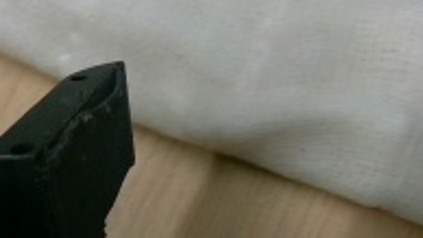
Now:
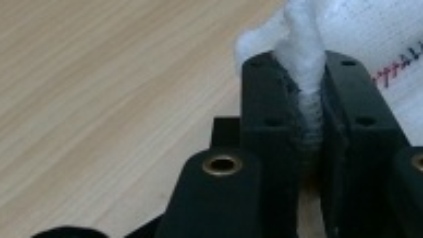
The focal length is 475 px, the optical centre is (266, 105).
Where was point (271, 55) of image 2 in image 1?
moved
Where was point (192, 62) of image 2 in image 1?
out of view
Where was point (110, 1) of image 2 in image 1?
out of view
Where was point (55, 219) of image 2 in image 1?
out of view
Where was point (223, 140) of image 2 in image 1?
on the gripper
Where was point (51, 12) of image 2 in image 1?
out of view
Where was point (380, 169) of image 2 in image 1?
on the gripper
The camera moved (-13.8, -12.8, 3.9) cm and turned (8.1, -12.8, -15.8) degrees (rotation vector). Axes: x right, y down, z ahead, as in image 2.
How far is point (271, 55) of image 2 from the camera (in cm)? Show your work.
In image 1: it moved, so can't triangulate
Estimated depth ≈ 10.4 cm
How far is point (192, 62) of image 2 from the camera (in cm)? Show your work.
In image 1: out of view, so can't triangulate
Estimated depth ≈ 21.6 cm
